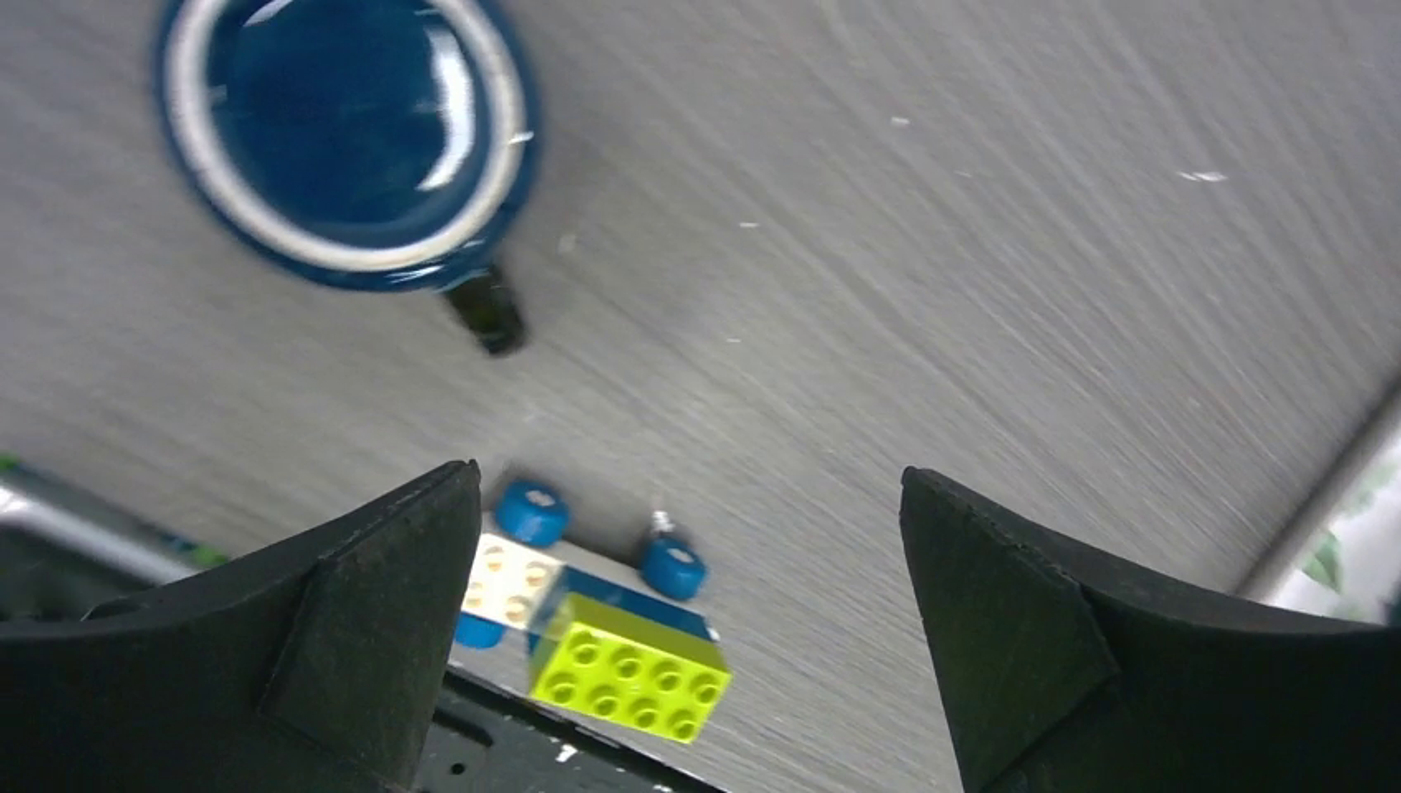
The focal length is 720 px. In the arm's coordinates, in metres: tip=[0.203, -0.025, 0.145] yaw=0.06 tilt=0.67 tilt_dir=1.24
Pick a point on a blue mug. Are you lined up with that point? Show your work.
Blue mug: pixel (352, 106)
Spot straight below the gripper: (591, 361)
Error right in the image ≈ -0.063 m
Error up in the image ≈ 0.078 m
Image right, in the arm's axes = (cos(yaw), sin(yaw)) = (cos(0.06), sin(0.06)) = (0.998, 0.060)
Image up, in the arm's axes = (-sin(yaw), cos(yaw)) = (-0.060, 0.998)
Move = error right · image right + error up · image up = -0.063 · (0.998, 0.060) + 0.078 · (-0.060, 0.998) = (-0.068, 0.074) m
Goal = tip + move = (0.203, -0.025) + (-0.068, 0.074) = (0.135, 0.049) m
Length of the move = √((-0.068)² + 0.074²) = 0.100 m
Lined up (within 0.02 m)? 0.100 ≥ 0.02, so no
